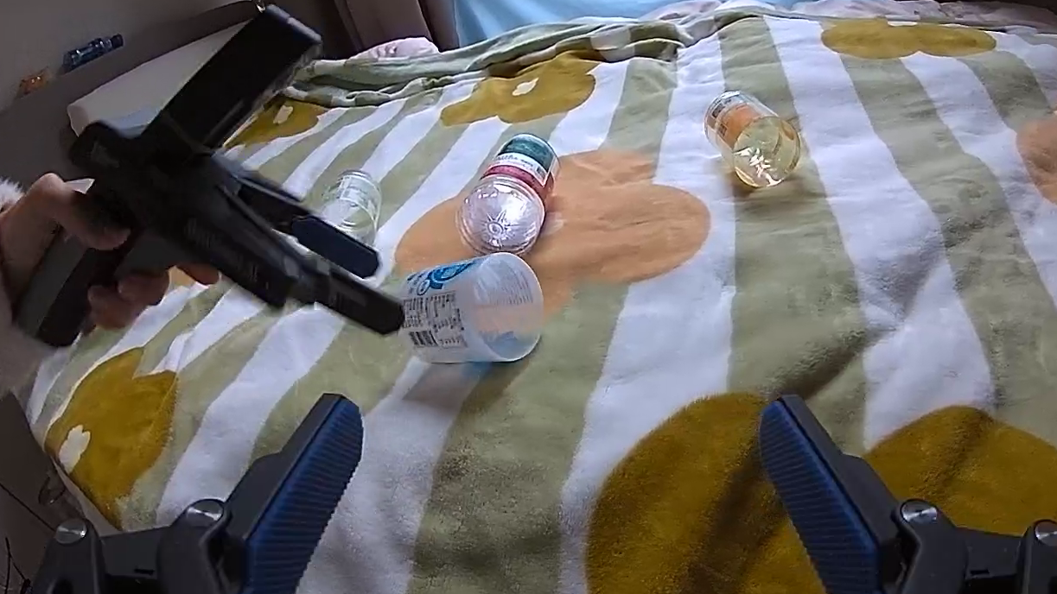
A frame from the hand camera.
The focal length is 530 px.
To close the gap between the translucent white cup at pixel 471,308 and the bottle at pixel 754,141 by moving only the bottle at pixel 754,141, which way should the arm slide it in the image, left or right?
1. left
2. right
1
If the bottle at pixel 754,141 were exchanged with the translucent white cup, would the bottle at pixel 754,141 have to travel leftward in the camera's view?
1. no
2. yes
2
